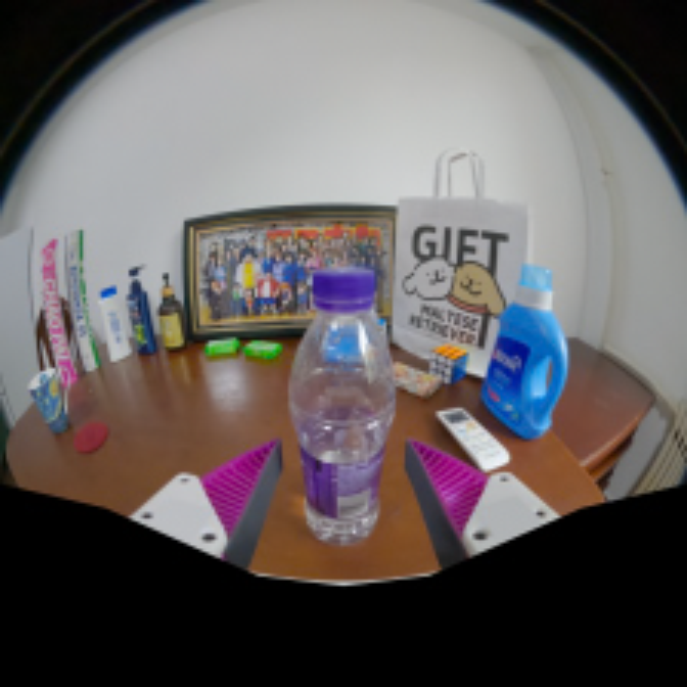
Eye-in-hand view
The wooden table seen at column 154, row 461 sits 10 inches from the camera.
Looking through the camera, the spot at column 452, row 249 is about 18 inches away.
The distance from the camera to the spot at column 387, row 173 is 26 inches.
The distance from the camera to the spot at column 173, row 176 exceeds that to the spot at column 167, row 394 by 6 inches.
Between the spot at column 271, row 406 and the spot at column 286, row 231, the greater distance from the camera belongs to the spot at column 286, row 231.
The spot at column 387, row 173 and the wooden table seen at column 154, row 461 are 33 inches apart.
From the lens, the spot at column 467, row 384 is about 18 inches away.
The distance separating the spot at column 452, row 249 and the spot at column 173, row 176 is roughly 32 inches.
